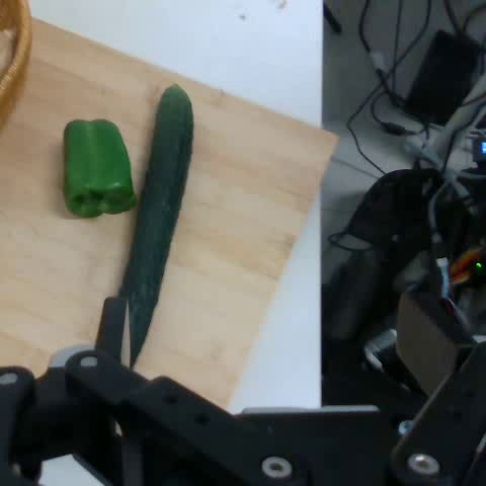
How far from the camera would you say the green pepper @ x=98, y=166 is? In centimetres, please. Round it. 53 cm.
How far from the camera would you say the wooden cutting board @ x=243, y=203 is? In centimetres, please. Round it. 59 cm.
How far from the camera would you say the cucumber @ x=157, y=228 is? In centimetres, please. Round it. 54 cm.
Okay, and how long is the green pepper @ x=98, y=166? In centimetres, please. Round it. 8 cm.
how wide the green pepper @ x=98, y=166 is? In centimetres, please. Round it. 6 cm.
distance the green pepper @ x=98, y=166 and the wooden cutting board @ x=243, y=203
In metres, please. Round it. 0.15 m.
